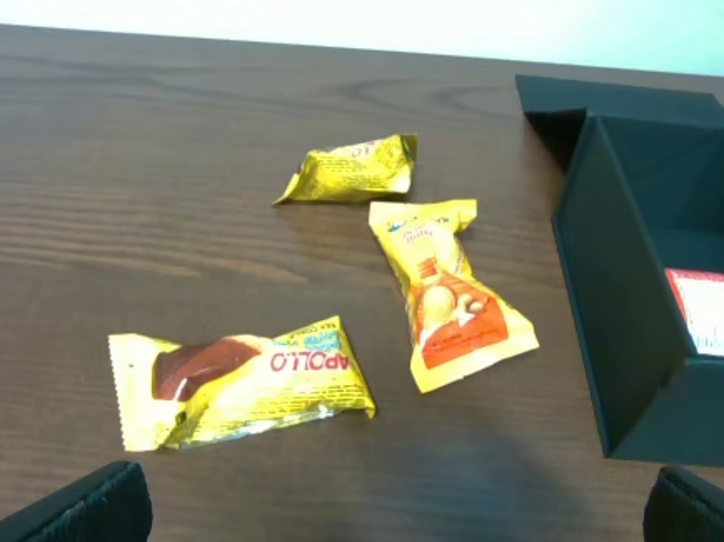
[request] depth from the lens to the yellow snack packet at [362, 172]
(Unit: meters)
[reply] 0.359m
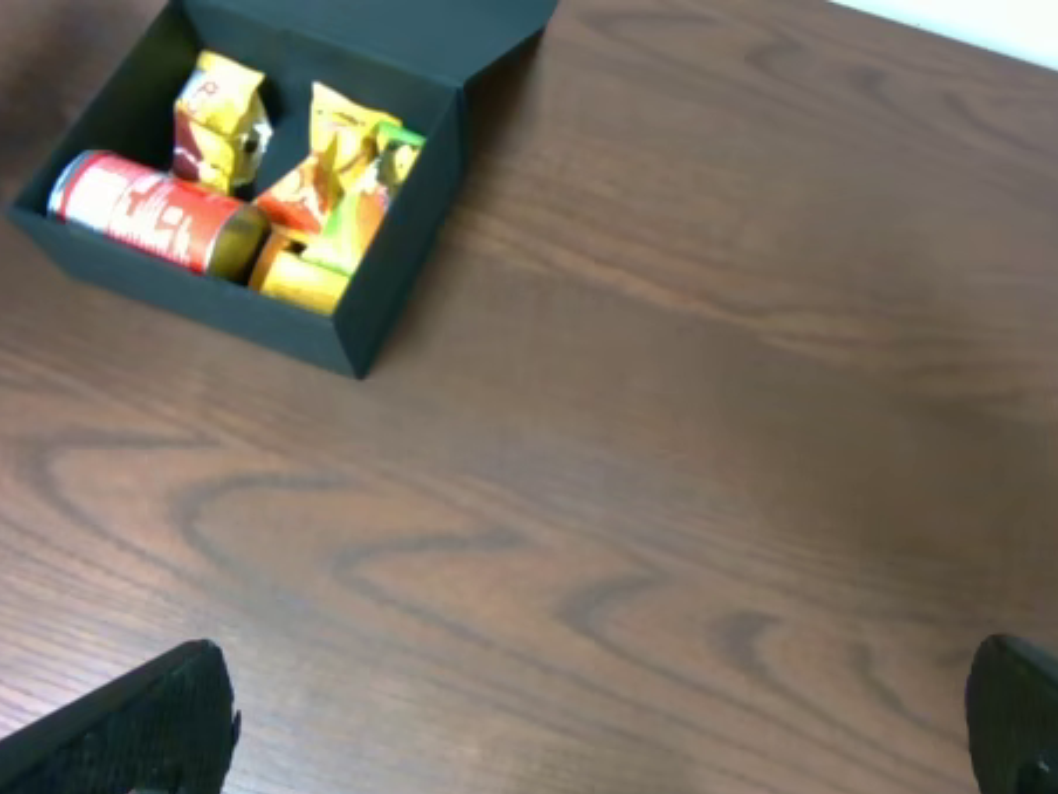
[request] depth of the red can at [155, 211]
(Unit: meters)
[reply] 0.429m
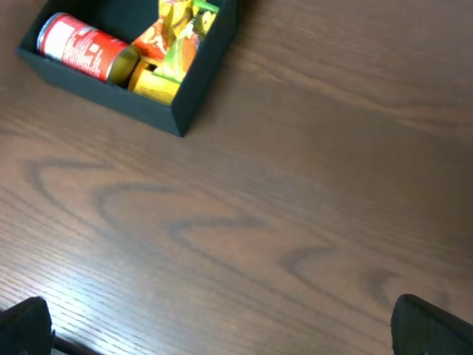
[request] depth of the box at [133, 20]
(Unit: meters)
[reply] 0.478m
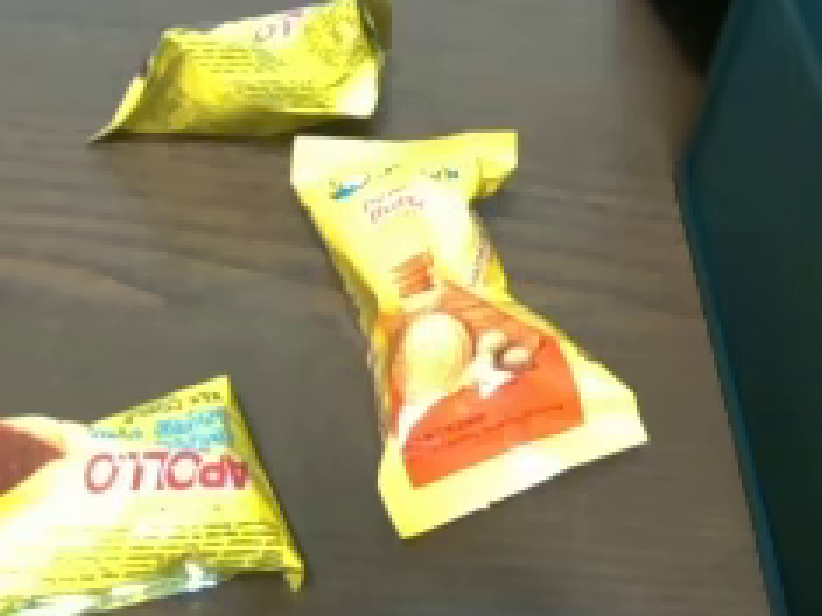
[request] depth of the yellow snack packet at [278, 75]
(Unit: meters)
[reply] 0.359m
